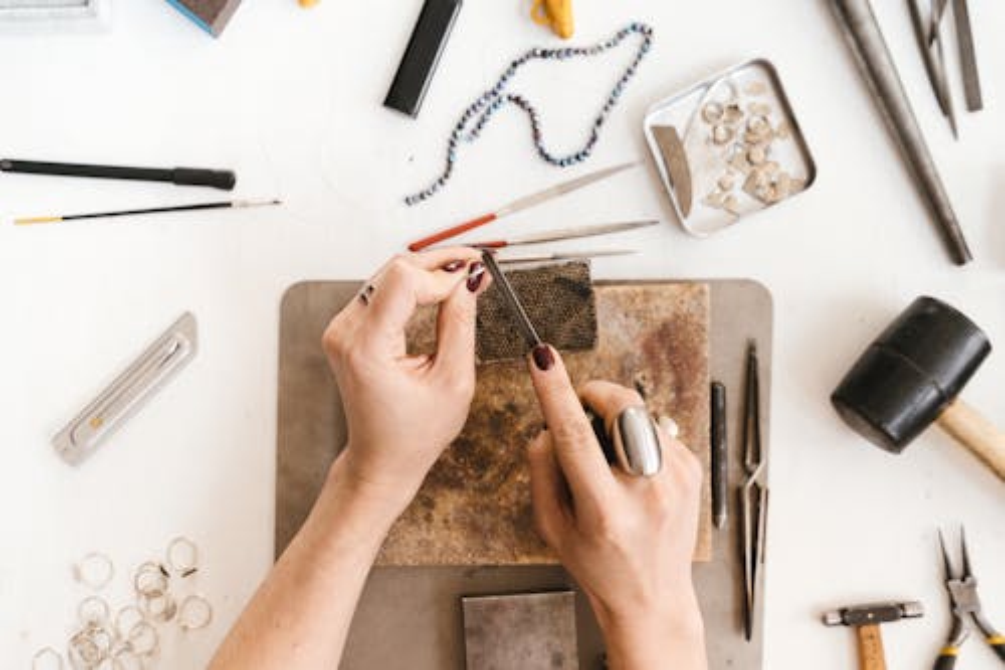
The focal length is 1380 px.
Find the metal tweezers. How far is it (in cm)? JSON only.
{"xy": [752, 493], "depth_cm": 77.6}
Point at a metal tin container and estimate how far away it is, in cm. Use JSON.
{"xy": [728, 147], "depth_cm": 77.7}
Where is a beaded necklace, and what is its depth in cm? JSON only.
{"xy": [517, 99], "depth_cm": 78.3}
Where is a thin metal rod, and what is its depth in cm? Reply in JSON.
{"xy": [511, 300], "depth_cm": 71.5}
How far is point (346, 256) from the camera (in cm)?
78.4
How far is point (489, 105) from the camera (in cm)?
78.4
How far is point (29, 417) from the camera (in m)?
0.791
